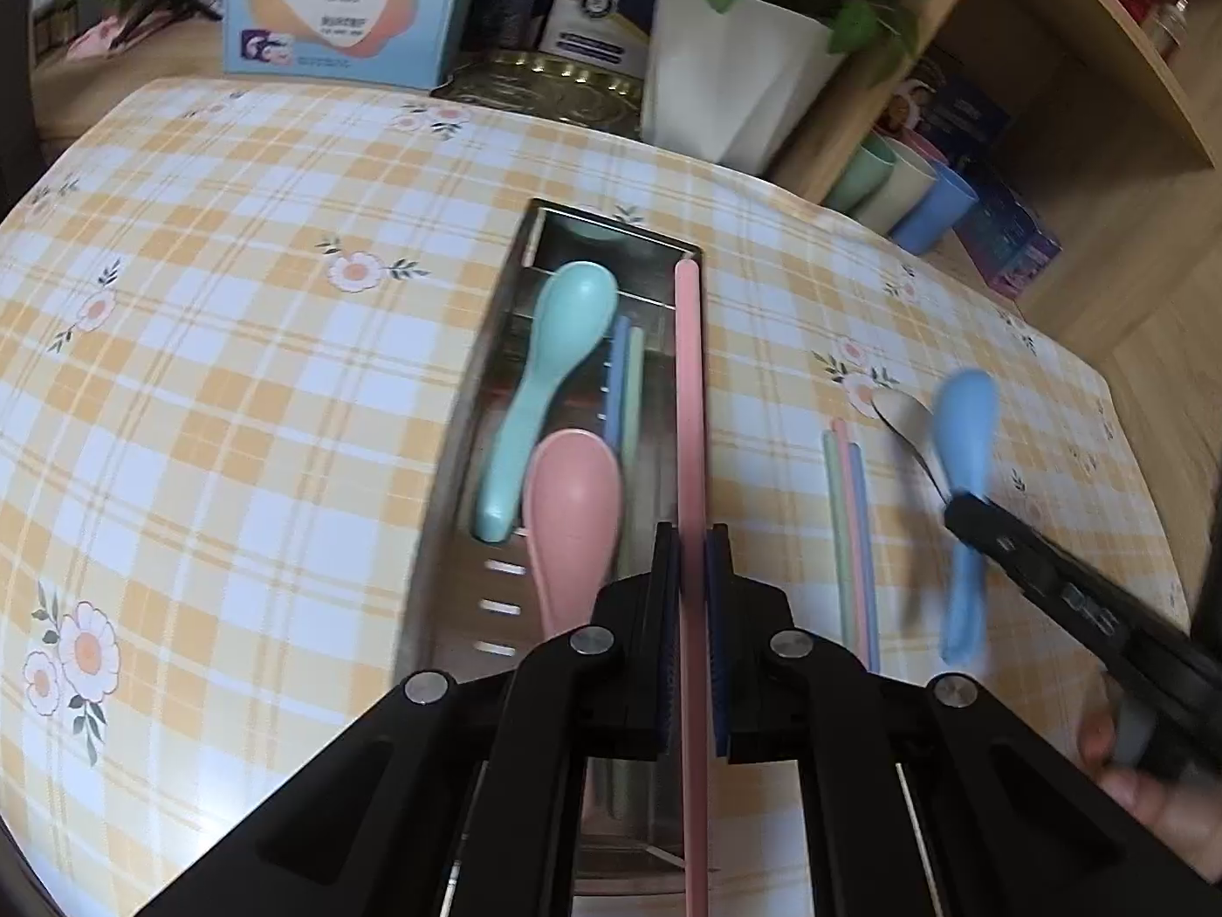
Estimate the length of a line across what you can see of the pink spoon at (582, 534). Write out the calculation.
True size ≈ 3.6 cm
Endpoints: (524, 534), (620, 534)
Apparent size = 620 - 524 = 96 px
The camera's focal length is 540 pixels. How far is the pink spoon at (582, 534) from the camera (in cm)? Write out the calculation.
Depth = focal length · true size / apparent size = 540 · 3.6 / 96 = 20.2 cm
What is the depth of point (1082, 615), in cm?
11.8
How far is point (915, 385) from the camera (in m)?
0.370
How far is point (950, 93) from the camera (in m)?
0.587
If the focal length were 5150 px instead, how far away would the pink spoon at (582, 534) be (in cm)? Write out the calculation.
Depth = focal length · true size / apparent size = 5150 · 3.6 / 96 = 193.1 cm
